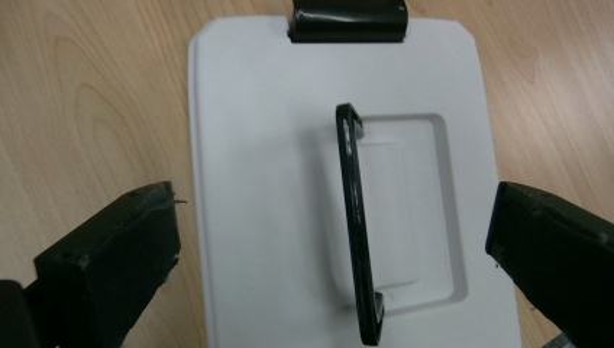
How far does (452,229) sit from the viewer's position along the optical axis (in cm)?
18.7

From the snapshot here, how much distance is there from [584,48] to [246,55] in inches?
10.61

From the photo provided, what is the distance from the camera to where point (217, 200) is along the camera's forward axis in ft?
0.522

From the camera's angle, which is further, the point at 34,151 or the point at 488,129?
the point at 488,129

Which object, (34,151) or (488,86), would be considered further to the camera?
(488,86)

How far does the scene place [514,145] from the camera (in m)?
0.229

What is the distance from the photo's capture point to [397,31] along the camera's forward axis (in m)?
0.180

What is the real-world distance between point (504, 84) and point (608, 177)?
0.369 feet

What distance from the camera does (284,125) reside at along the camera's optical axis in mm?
169

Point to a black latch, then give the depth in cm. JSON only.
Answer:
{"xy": [348, 22], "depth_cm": 17.3}

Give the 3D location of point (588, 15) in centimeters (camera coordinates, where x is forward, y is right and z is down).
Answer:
(25.3, 22.9, -12.9)

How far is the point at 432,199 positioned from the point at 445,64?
0.271 feet

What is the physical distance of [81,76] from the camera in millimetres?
177

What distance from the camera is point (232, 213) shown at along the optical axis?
6.30 inches

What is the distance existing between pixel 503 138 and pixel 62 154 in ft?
0.930

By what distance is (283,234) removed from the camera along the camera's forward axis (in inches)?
6.46

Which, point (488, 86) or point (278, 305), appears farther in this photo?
point (488, 86)

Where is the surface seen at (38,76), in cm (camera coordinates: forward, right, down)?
(17.3, -14.8, -5.5)
